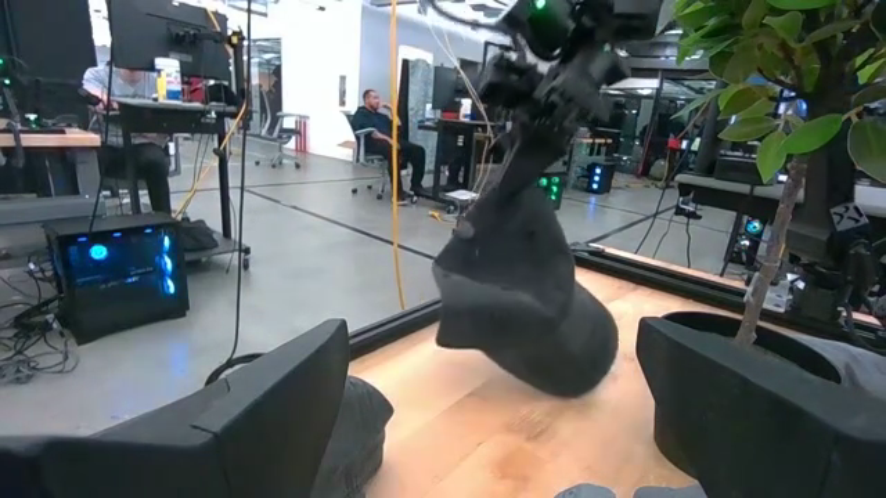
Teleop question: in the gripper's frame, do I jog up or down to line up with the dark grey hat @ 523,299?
down
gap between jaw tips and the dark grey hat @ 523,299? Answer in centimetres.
around 29.3 cm
